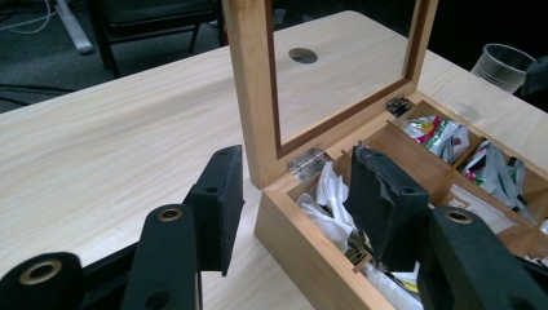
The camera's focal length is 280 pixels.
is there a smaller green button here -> nope
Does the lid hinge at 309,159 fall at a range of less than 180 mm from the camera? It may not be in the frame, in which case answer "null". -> nope
